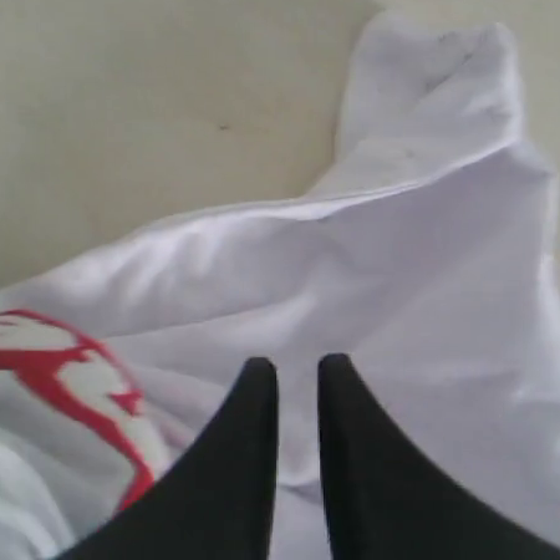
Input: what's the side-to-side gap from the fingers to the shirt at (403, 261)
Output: Around 48 mm to the right.
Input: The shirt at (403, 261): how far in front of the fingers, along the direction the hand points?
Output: That'd be 164 mm.
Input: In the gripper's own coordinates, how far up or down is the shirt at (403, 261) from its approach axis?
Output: It's 38 mm down.
